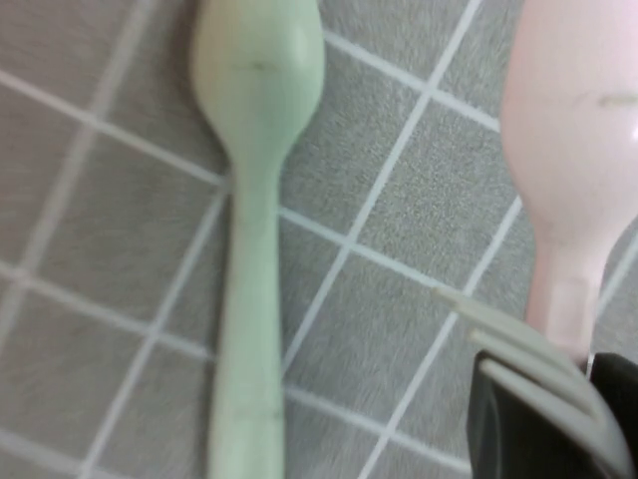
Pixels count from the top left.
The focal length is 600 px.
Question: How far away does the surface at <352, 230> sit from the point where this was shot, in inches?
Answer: Approximately 6.9 in.

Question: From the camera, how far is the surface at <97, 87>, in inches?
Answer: The camera is 6.4 in from the surface at <97, 87>.

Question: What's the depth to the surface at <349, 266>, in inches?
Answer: It's 6.9 in away.

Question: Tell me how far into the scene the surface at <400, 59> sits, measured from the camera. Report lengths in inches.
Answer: Around 6.5 in.

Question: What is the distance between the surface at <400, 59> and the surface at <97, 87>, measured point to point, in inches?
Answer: Roughly 3.2 in.

